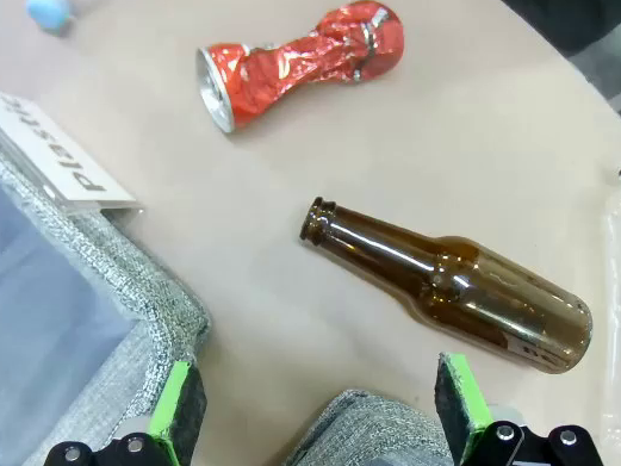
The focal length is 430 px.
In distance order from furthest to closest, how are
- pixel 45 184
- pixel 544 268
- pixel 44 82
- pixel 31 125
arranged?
pixel 544 268 → pixel 44 82 → pixel 31 125 → pixel 45 184

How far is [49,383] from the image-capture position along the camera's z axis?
21.3 centimetres

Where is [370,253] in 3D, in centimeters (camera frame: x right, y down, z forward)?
(3.2, 1.1, 23.1)

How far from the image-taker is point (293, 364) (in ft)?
0.811

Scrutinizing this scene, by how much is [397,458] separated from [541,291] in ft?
0.443

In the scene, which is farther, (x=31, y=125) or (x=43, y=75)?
(x=43, y=75)

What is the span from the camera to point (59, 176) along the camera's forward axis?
187mm

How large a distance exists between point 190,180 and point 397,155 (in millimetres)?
136

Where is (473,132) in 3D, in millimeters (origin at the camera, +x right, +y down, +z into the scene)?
(120, -75, 297)

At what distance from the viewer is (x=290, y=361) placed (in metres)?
0.247

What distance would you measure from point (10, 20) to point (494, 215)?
407 millimetres

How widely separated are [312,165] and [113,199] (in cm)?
12.4

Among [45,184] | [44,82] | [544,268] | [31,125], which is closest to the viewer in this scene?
[45,184]

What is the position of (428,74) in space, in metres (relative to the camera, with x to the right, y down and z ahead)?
(0.088, -0.119, 0.300)

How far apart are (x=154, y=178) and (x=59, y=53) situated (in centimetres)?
13.2

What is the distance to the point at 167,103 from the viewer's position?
0.868 feet

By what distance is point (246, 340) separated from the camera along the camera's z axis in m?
0.245

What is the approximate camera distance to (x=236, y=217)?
0.846 ft

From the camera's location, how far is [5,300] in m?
0.217

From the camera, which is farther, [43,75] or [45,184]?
[43,75]

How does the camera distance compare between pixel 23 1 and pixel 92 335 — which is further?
pixel 23 1

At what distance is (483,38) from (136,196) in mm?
297

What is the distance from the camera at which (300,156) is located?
0.891ft
